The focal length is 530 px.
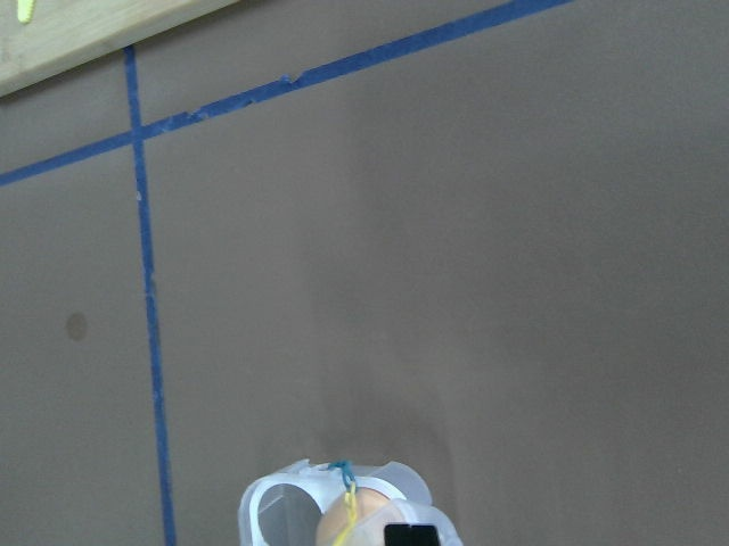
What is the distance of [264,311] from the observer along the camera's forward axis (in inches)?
13.12

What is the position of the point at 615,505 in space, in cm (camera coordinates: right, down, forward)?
(12.0, 11.3, 25.3)

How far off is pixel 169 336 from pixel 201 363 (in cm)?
3.3

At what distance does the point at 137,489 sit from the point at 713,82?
0.424 meters

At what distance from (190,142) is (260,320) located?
0.432ft

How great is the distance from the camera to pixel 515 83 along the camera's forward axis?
0.273 m

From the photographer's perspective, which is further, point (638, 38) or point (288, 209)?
point (288, 209)

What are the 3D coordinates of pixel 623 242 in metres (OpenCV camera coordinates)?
(0.124, -0.014, 0.252)

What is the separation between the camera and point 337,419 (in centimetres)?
31.2

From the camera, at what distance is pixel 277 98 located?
331 millimetres

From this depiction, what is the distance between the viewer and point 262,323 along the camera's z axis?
33.3 centimetres

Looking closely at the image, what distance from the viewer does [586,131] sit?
0.851ft

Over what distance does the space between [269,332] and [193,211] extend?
101mm

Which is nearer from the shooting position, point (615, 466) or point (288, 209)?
point (615, 466)

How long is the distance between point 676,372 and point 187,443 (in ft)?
0.972

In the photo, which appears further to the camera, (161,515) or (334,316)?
(161,515)

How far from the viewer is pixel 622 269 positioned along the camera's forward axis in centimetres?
25.3

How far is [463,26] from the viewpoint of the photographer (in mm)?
284

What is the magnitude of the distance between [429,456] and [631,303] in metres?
0.132

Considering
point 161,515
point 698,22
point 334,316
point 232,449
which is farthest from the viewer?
point 161,515

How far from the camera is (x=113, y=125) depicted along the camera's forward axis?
0.388 m

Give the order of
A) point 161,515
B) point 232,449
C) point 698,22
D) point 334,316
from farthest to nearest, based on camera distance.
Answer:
point 161,515, point 232,449, point 334,316, point 698,22

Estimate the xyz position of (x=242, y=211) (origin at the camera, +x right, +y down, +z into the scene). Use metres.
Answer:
(-0.080, -0.039, 0.341)
